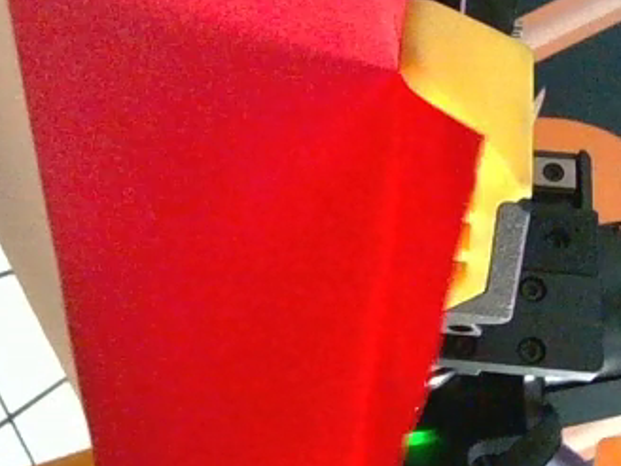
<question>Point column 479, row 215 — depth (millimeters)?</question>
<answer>Point column 479, row 215 sits 138 mm from the camera.</answer>
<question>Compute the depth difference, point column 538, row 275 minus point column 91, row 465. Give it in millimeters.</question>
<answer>The depth offset of point column 538, row 275 relative to point column 91, row 465 is 95 mm.</answer>
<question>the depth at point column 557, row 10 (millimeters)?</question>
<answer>Point column 557, row 10 is at a depth of 638 mm.</answer>
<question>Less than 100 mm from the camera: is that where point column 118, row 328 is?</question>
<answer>Yep</answer>
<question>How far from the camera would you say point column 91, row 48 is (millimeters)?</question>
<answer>Measured from the camera, point column 91, row 48 is 66 mm away.</answer>
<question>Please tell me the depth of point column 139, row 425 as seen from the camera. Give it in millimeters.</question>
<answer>Relative to the camera, point column 139, row 425 sits at a depth of 66 mm.</answer>
